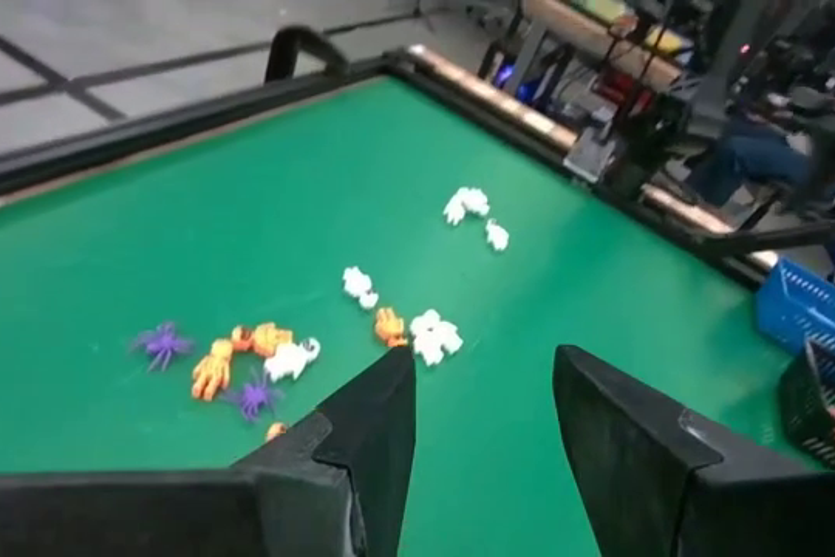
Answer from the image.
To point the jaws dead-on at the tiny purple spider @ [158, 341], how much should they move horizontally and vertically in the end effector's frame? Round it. 7in to the left, 3in down
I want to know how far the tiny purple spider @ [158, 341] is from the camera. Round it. Approximately 11in
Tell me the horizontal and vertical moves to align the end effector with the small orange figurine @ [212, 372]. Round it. 5in to the left, 3in down
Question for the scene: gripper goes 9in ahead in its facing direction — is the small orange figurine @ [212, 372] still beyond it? No
